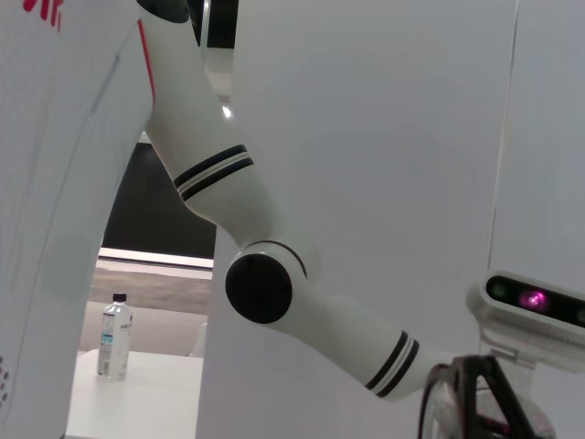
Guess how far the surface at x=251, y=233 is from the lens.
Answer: 46.8 cm.
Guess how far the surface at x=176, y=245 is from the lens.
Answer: 382.4 cm.
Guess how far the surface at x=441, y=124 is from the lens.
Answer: 69.5 cm.
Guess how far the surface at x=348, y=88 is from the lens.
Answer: 70.8 cm.
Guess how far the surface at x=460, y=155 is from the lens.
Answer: 69.3 cm.
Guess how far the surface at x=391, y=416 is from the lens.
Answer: 71.7 cm.
